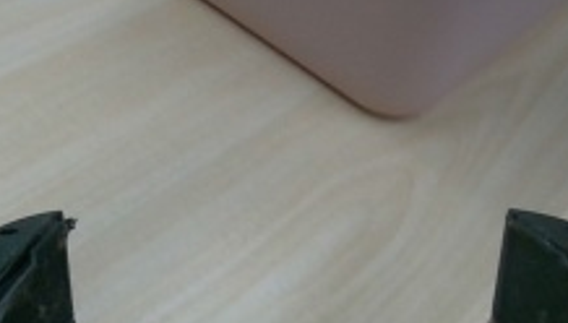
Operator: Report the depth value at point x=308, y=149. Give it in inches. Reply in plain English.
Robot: The depth is 8.0 in.
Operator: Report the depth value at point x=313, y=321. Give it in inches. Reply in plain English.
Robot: The depth is 6.3 in.
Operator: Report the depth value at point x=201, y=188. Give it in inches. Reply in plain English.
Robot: The depth is 7.3 in.
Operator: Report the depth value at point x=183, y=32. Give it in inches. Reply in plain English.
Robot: The depth is 9.4 in.
